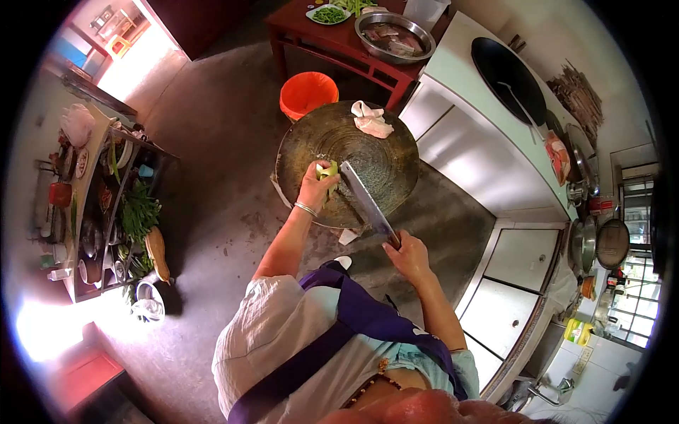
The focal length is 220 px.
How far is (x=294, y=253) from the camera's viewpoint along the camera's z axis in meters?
0.452

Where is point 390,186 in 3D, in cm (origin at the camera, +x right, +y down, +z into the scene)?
(15.1, -10.6, 58.8)

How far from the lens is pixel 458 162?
1134 millimetres

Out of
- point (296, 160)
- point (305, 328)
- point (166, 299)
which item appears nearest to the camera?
point (305, 328)

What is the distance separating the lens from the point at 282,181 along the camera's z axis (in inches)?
22.43

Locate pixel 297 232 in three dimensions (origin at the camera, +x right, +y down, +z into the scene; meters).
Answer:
(-0.082, 0.018, 0.461)

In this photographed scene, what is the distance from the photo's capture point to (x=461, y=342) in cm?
34.4

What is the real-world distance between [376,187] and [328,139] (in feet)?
0.614

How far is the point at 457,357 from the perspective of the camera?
0.300 m

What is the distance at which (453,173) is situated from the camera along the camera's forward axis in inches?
50.81

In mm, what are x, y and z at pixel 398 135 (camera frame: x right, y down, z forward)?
(188, -268, 596)

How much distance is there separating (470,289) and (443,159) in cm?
96.5

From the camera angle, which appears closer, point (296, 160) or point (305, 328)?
point (305, 328)

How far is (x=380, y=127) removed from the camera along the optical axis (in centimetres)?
54.6

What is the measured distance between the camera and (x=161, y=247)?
1214 mm

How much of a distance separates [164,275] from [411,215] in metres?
1.891

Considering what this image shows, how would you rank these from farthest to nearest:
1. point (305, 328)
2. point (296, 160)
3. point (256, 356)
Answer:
point (296, 160)
point (305, 328)
point (256, 356)

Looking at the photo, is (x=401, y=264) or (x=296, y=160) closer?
(x=401, y=264)

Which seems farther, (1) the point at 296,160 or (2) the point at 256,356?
(1) the point at 296,160

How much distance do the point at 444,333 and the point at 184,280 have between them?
1.637 meters

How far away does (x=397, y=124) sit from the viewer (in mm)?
600

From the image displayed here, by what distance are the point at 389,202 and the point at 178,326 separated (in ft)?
6.034

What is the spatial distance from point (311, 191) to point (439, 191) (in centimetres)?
128.9
